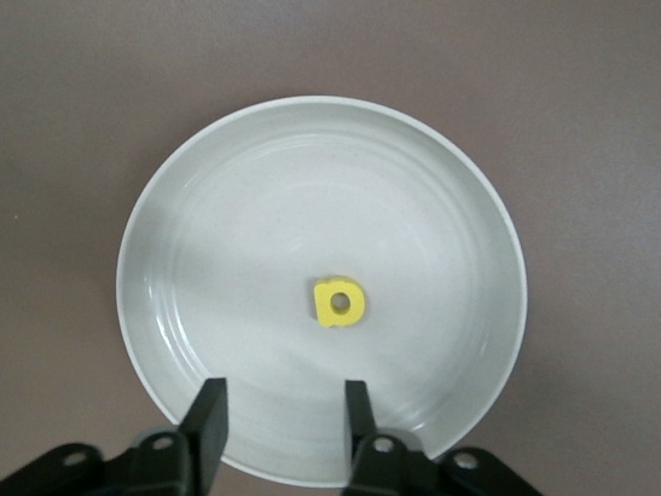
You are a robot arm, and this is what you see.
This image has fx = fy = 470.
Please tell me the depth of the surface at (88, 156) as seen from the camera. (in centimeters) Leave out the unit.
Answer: 23.8
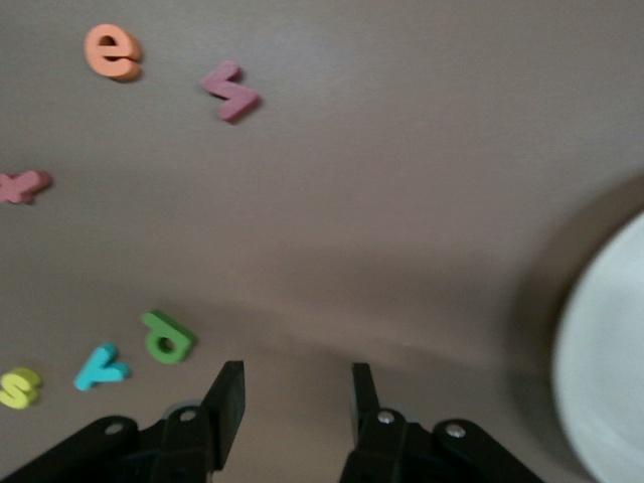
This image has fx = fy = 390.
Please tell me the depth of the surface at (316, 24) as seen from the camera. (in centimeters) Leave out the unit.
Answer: 19.8
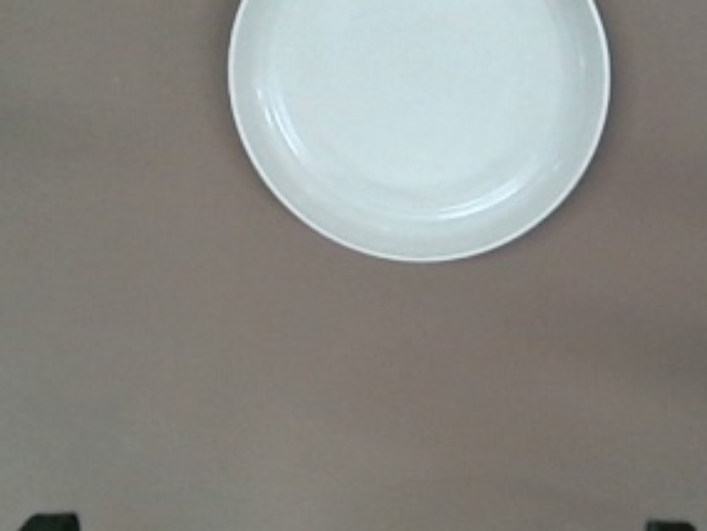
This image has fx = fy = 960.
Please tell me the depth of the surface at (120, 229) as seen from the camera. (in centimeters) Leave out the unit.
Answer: 57.7
